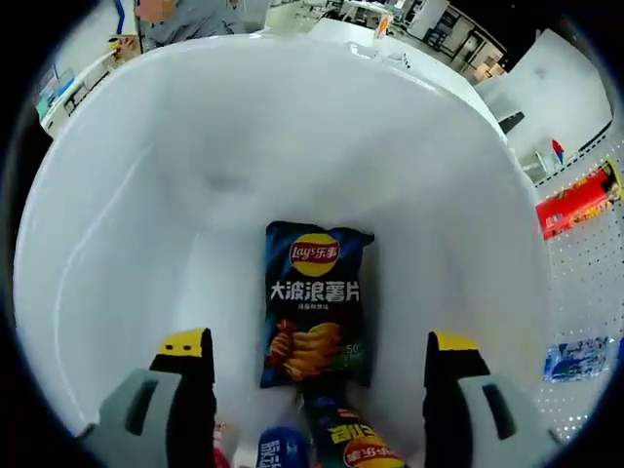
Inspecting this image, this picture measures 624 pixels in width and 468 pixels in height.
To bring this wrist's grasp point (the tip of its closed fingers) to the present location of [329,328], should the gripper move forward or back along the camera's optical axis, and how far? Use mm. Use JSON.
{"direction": "forward", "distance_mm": 63}

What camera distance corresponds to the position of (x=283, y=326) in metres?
0.20

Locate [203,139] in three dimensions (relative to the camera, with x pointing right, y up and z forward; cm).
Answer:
(-9.1, 7.4, 12.9)

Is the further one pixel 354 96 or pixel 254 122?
pixel 254 122

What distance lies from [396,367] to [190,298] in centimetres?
25.5

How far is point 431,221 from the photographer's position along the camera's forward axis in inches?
6.22

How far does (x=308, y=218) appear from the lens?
0.789 ft

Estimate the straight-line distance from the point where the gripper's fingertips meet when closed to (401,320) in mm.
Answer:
86

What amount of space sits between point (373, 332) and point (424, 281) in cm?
9.1

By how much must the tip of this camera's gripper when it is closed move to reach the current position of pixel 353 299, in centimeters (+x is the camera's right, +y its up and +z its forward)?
(2.2, -1.2, 7.4)

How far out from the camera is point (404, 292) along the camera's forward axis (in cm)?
18.1

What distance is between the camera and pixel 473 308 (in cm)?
10.5

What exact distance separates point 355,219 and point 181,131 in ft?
0.64

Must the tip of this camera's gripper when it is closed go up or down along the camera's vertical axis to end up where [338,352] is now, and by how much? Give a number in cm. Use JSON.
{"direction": "down", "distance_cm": 6.4}

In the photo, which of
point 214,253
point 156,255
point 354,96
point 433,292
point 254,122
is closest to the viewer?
point 354,96

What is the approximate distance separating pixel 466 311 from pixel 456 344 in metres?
0.05

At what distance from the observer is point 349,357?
184 mm

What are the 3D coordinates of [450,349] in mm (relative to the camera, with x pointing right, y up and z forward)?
(60, -53, 70)

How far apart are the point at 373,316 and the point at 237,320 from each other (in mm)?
165

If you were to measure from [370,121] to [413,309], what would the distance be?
0.16 meters

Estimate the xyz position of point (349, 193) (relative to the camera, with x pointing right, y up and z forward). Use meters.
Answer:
(0.027, 0.039, 0.191)

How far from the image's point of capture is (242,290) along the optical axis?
240 millimetres

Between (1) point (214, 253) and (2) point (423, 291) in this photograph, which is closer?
(2) point (423, 291)

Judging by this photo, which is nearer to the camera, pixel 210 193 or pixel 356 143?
pixel 356 143

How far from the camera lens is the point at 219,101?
3.96 inches

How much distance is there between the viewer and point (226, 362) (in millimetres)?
203

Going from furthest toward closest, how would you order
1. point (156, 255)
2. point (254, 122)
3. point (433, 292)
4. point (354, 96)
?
point (156, 255), point (433, 292), point (254, 122), point (354, 96)
